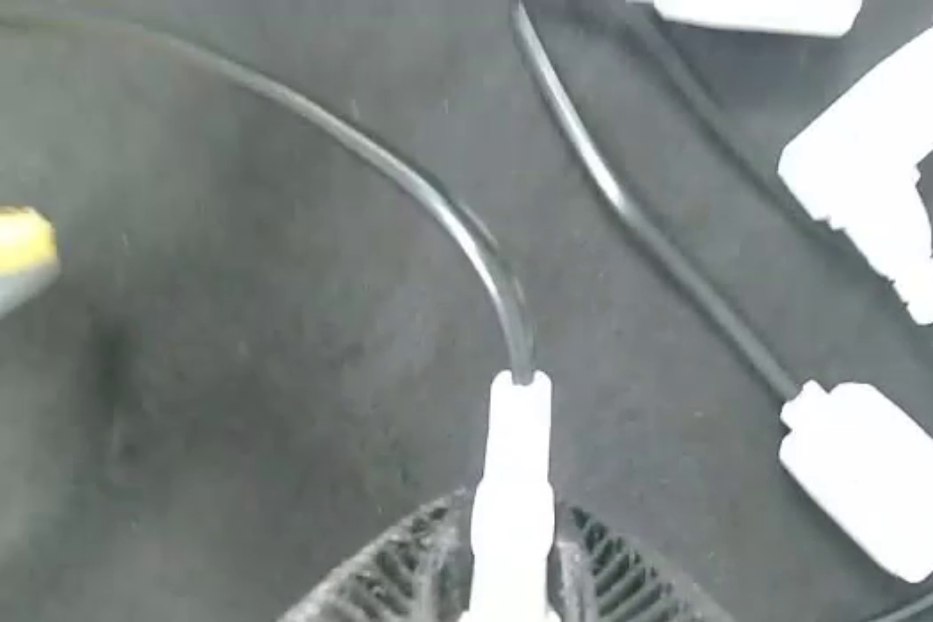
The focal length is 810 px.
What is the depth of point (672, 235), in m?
0.23
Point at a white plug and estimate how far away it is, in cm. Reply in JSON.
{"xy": [512, 518], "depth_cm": 11.9}
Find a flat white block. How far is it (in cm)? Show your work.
Location: (882, 477)
Endpoints: (831, 515), (920, 426)
Size in pixels = √((920 - 831)² + (515 - 426)²) = 126 px
True size ≈ 3.2 cm
Distance = focal length × true size / size in pixels = 810 × 3.2 / 126 = 20.6 cm
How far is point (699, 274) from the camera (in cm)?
22.6
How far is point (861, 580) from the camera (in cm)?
23.1
